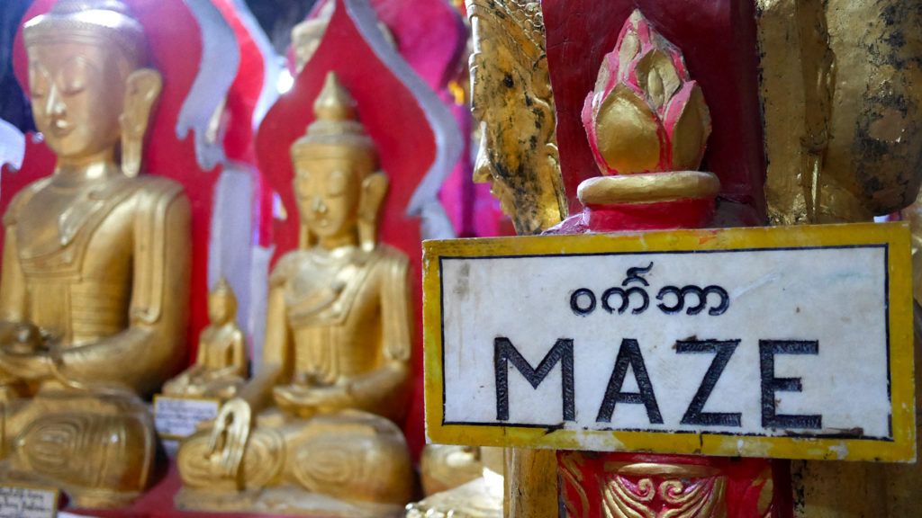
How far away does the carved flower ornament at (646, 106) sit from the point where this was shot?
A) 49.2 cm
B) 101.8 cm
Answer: B) 101.8 cm
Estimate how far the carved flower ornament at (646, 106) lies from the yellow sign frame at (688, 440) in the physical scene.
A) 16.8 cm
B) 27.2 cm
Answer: B) 27.2 cm
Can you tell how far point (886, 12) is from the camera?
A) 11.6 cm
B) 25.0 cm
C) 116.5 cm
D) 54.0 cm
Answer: C) 116.5 cm
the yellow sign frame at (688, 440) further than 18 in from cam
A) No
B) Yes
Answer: B) Yes
